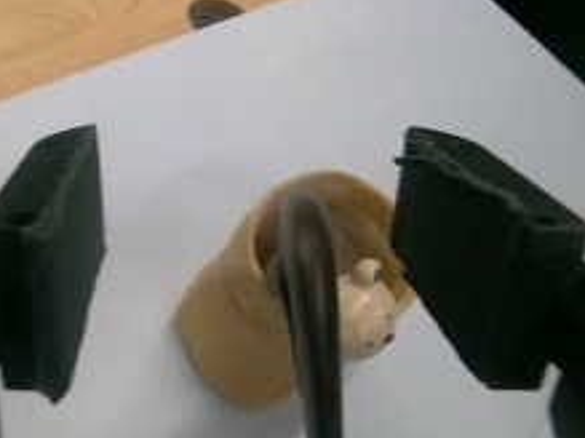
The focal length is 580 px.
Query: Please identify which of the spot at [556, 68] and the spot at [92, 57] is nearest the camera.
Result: The spot at [92, 57]
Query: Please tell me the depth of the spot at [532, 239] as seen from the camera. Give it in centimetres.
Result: 8.2 cm
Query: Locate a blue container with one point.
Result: Can't see any blue container
